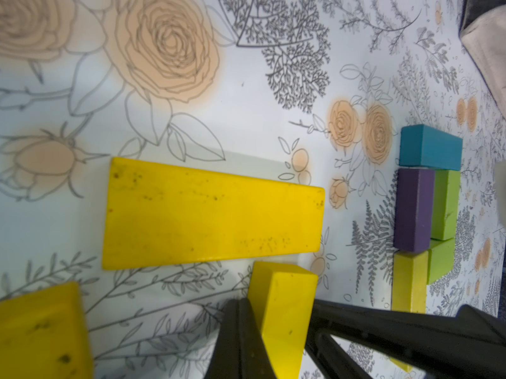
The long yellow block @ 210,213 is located 5 centimetres from the end effector's fingertips.
